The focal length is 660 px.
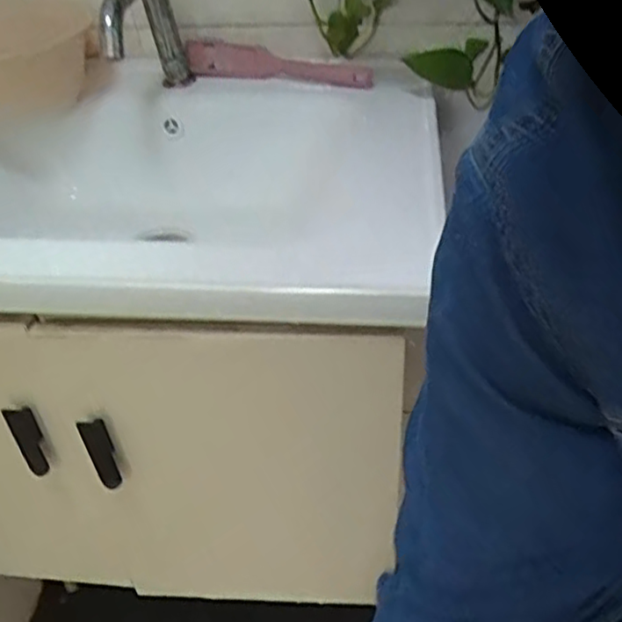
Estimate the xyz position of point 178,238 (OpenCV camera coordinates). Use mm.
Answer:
(-155, -85, 777)

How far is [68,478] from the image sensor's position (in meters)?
0.654

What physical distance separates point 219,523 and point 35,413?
230 millimetres

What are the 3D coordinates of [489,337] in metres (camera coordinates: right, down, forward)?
(0.068, 0.010, 0.252)

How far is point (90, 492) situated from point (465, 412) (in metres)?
0.503

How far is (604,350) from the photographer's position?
8.70 inches

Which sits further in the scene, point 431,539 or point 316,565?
point 316,565

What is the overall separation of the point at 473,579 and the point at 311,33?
2.182ft

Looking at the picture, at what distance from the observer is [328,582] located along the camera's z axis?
74.4 cm

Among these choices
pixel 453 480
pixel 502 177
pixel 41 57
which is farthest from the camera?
pixel 41 57

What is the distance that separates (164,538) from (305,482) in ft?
0.527

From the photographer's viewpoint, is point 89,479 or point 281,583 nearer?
point 89,479

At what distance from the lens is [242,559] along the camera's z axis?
72.1cm

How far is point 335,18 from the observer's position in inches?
29.05

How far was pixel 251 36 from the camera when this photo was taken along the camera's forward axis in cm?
75.7

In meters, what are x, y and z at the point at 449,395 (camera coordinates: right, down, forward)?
(0.059, 0.036, 0.281)

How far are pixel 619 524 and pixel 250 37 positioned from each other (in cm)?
65.9

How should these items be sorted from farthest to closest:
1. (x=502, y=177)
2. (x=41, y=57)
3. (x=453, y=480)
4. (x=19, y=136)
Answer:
(x=19, y=136) → (x=41, y=57) → (x=453, y=480) → (x=502, y=177)

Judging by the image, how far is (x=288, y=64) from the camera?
31.06 inches

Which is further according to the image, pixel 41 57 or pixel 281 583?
pixel 281 583

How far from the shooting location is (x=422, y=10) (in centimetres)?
71.3

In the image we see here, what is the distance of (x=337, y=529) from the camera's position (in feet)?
2.456

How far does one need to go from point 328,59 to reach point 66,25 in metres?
0.303
